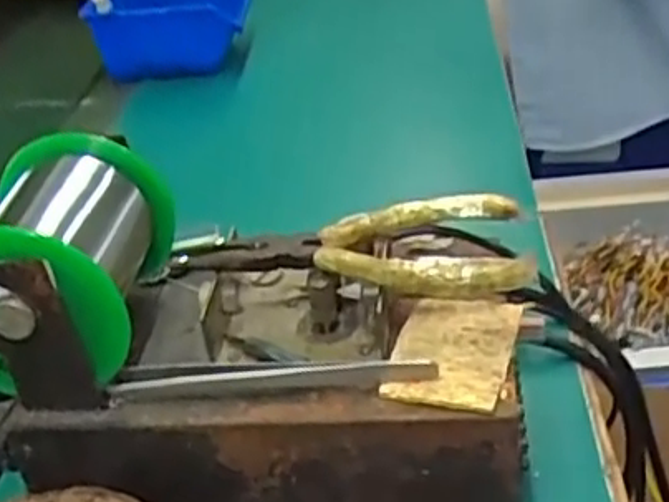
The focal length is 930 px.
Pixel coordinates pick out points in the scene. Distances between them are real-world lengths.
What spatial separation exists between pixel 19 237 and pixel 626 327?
2.820 feet

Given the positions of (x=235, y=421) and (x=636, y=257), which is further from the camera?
(x=636, y=257)

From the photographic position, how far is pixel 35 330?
308 millimetres

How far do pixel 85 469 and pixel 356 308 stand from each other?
0.11 m

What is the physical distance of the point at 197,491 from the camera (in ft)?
1.10

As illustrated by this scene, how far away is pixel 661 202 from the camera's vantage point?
4.244 ft

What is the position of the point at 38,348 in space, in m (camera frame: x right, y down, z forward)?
(-0.100, 0.033, 0.315)

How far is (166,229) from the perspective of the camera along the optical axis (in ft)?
1.21

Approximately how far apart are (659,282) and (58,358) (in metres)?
0.89

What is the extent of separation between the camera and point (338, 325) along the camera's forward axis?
35.4 cm

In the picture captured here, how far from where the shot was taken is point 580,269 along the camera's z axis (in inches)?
43.15

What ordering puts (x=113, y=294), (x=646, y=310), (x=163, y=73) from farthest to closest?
(x=646, y=310)
(x=163, y=73)
(x=113, y=294)

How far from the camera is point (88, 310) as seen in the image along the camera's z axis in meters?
0.31

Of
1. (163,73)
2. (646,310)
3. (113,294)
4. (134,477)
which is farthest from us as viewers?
(646,310)

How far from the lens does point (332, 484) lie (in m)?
0.32

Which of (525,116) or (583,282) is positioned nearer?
(583,282)

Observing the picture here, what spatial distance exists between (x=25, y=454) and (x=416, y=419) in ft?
0.46

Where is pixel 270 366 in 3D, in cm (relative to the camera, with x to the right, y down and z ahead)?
(-2.2, 4.1, 32.6)

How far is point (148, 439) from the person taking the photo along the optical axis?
1.056 feet

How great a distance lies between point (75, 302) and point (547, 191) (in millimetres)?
1088

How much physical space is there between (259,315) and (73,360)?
0.07 meters

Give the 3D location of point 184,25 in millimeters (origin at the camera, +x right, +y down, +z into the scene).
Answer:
(-125, -188, 772)

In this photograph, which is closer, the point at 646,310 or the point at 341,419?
the point at 341,419
